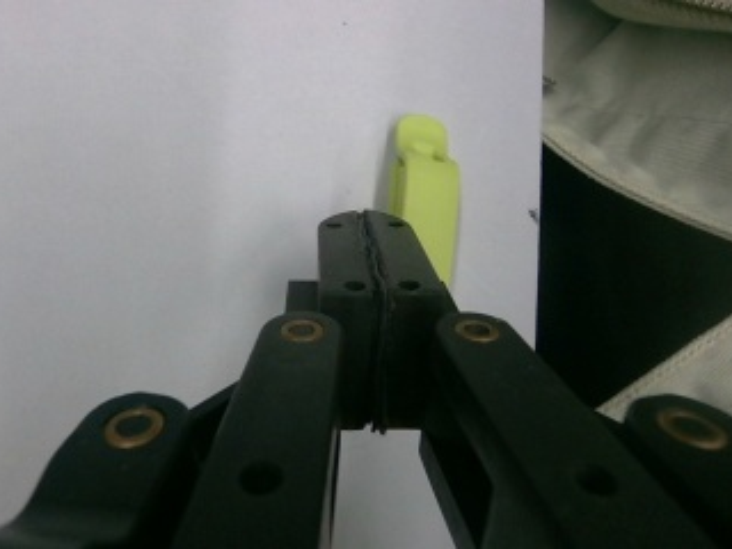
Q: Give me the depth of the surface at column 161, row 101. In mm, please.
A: The depth is 111 millimetres.
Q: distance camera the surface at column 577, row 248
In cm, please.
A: Approximately 19 centimetres.
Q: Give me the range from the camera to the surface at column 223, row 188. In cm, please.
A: Around 11 centimetres.
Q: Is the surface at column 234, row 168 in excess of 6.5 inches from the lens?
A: No.
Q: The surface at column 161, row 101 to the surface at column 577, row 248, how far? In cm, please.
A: Just about 15 centimetres.
